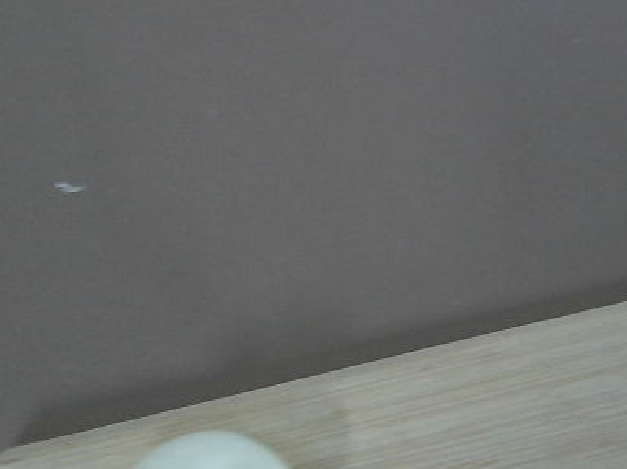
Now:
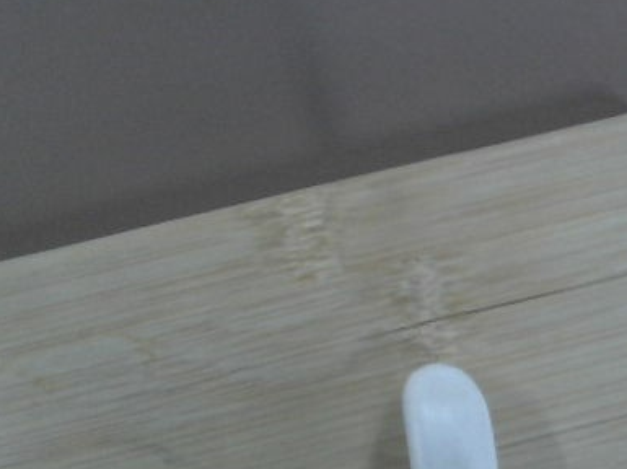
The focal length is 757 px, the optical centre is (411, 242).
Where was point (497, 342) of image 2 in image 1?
out of view
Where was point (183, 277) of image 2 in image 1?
out of view
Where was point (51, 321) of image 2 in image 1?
[577, 364]
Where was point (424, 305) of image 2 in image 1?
out of view
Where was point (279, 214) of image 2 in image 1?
out of view
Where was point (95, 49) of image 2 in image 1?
[582, 184]
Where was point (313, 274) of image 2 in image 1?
out of view
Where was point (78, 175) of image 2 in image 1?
[568, 265]
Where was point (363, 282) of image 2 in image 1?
out of view
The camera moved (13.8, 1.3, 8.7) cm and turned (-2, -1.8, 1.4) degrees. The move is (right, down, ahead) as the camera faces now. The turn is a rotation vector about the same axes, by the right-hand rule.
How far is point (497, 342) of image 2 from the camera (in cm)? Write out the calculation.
Match in image 1: out of view, so can't triangulate
Depth by eye: about 16.6 cm
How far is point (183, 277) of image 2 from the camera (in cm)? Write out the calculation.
Match in image 1: out of view, so can't triangulate
Depth by eye: about 16.0 cm
